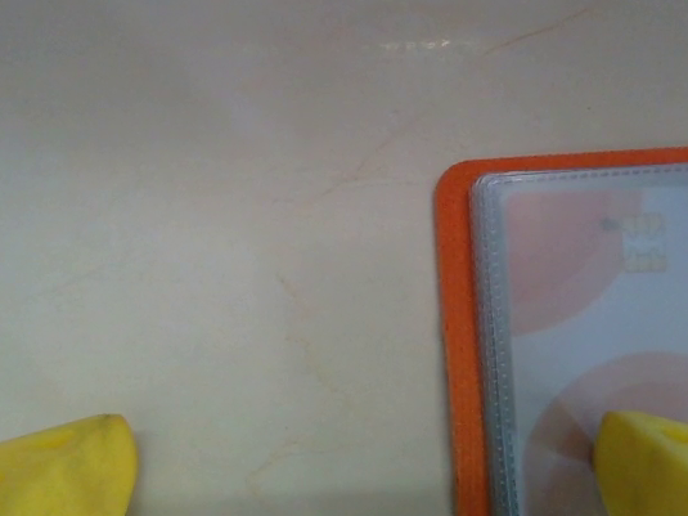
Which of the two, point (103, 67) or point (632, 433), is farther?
point (103, 67)

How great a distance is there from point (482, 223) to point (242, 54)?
2.41 inches

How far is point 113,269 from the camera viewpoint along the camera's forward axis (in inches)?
3.99

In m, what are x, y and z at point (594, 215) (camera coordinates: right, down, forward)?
(0.053, -0.009, 0.105)

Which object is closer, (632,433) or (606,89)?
(632,433)

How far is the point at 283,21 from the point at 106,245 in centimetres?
5.9

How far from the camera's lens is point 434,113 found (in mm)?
106

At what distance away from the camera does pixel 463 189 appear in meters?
0.104

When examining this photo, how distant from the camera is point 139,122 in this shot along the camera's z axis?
0.340 feet

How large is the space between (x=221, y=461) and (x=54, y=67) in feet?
0.284

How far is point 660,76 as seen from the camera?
0.108m

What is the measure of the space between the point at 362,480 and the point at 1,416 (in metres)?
0.071

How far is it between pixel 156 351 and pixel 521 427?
0.074 m

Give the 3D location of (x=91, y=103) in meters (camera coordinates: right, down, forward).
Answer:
(-0.052, -0.032, 0.104)

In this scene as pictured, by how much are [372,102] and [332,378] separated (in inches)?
2.26

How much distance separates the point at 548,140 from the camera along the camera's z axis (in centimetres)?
10.6

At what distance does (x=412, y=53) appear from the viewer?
0.350 feet

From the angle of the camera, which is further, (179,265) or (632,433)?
(179,265)

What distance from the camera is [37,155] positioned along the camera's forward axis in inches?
4.04

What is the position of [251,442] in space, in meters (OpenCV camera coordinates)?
(-0.018, 0.036, 0.100)

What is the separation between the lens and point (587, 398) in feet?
0.335
